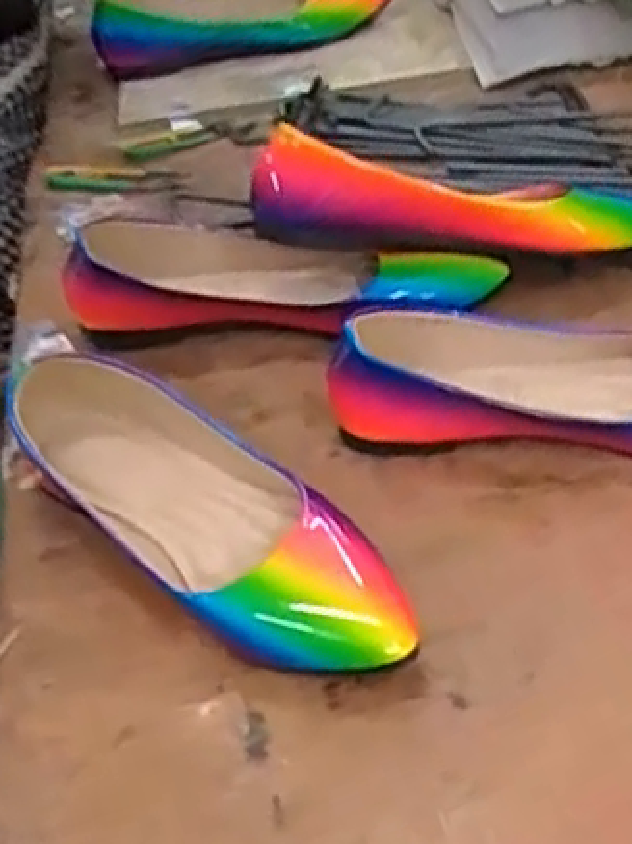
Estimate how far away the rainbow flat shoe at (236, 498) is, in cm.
53.7
